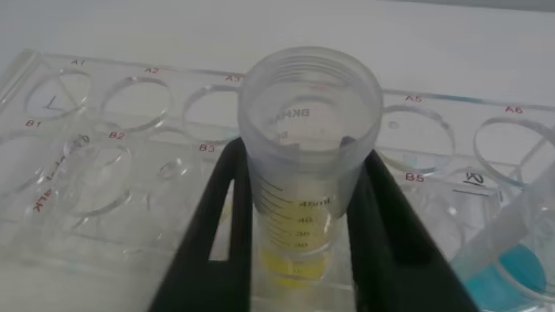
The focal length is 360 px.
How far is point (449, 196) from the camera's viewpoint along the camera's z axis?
0.196 m

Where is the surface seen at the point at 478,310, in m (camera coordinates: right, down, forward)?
(0.038, 0.029, 0.067)

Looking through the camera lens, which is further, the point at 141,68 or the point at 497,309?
the point at 141,68

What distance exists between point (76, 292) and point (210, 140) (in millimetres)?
107

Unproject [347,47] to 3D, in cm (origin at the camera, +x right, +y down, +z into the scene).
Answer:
(5.1, -7.9, 26.7)

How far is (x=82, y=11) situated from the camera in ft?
0.982

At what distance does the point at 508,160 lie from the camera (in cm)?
20.9

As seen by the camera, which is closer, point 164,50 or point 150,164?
point 150,164

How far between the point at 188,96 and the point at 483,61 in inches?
8.16

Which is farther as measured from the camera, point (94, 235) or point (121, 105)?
point (121, 105)

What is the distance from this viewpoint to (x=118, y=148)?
21.7cm

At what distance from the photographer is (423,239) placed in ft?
0.268

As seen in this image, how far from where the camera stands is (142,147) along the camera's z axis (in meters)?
0.217

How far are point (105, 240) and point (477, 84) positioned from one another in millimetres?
249

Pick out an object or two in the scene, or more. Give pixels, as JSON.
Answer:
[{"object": "clear rack", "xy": [49, 162]}]

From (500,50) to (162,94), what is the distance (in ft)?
0.794

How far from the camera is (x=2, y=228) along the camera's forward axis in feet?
0.618

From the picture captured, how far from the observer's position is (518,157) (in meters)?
0.210
